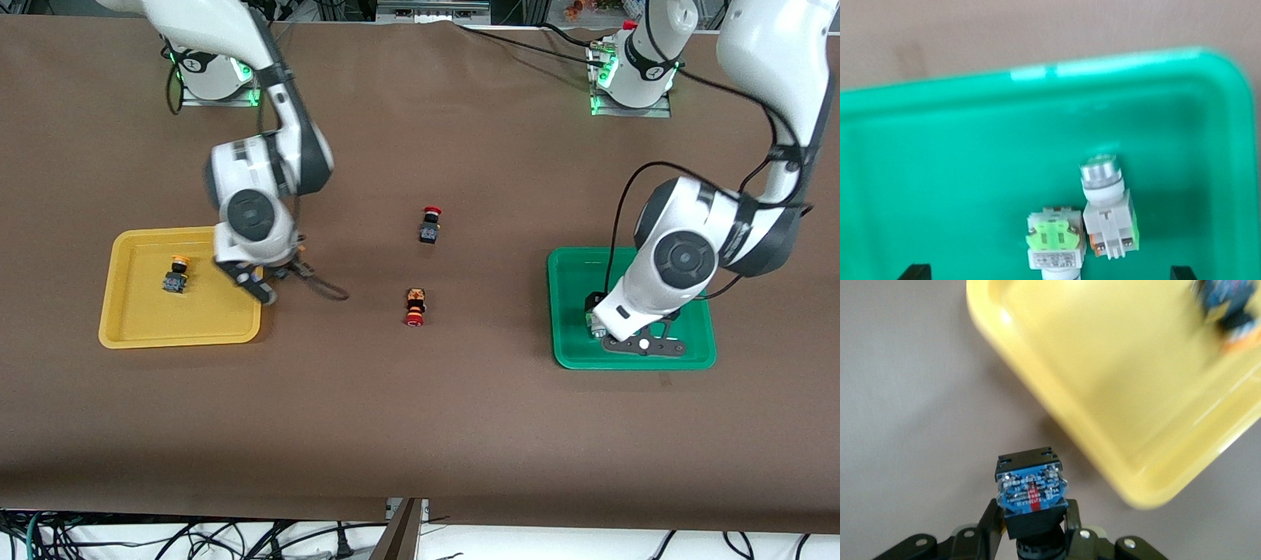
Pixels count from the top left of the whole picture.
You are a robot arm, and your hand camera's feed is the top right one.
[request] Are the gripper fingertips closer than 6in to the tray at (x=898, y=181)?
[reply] no
